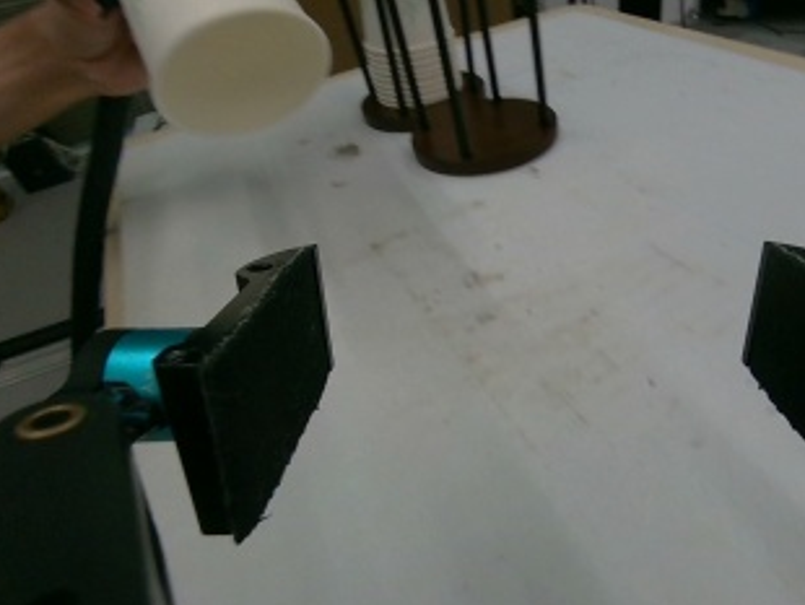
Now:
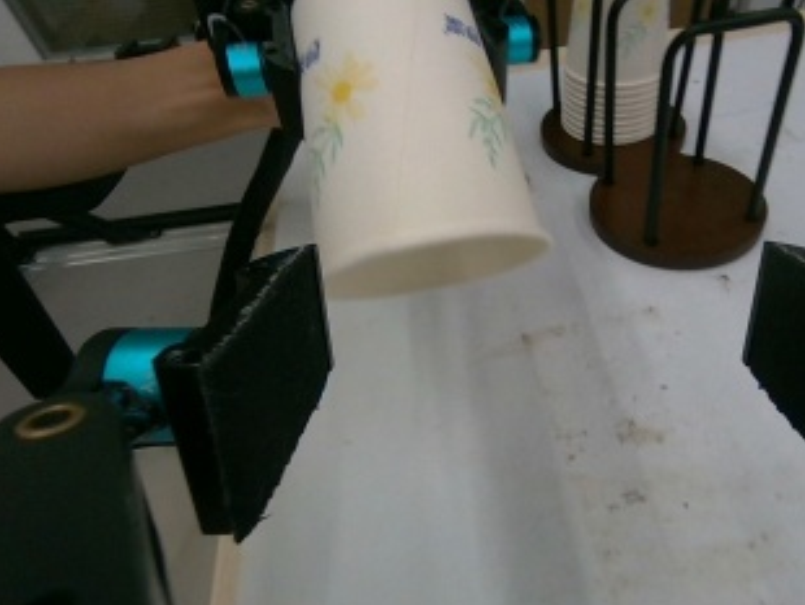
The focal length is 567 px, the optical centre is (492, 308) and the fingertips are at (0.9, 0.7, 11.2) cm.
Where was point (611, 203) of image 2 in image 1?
[430, 141]
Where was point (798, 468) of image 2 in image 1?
[611, 266]
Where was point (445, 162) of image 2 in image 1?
out of view
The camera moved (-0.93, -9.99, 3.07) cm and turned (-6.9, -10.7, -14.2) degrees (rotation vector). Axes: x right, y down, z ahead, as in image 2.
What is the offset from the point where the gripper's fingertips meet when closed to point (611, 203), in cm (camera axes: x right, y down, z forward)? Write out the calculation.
Same point in image 1: (430, 141)
Lens distortion: small
Without the rotation = (430, 141) rotated by (6.9, 10.7, 14.2) degrees = (589, 66)
Disparity in y = 66 - 203 = -137 px
Pixels from centre = 66 - 308 = -242 px
Depth = (focal length * move down - pixels from centre * move ahead) / disparity = (567 * (-9.99) - (-242) * 3.07) / (-137) = (-5664.33 - (-742.94)) / (-137) = -4921.39 / (-137) = 35.9 cm
Right of the camera = (x - centre x) * depth / focal length = (611 - 492) * 35.9 / 567 = 7.5 cm
Down from the camera = (y - centre y) * depth / focal length = (203 - 308) * 35.9 / 567 = -6.6 cm
Offset = (right, down, depth) - fingertips = (7.5, -6.6, 35.9) - (0.9, 0.7, 11.2) = (6.6, -7.3, 24.7) cm
Between the fingers? no
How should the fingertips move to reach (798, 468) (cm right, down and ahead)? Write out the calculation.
Same point in image 1: (611, 266)
Lens distortion: small
Without the rotation = (611, 266) rotated by (6.9, 10.7, 14.2) degrees = (745, 239)
Disparity in y = 239 - 468 = -229 px
Pixels from centre = 239 - 308 = -69 px
Depth = (focal length * move down - pixels from centre * move ahead) / disparity = (567 * (-9.99) - (-69) * 3.07) / (-229) = (-5664.33 - (-211.83)) / (-229) = -5452.5 / (-229) = 23.8 cm
Right of the camera ~ 13.0 cm
Down from the camera ~ 6.8 cm
Offset = (right, down, depth) - fingertips = (13.0, 6.8, 23.8) - (0.9, 0.7, 11.2) = (12.1, 6.1, 12.6) cm
Between the fingers? no
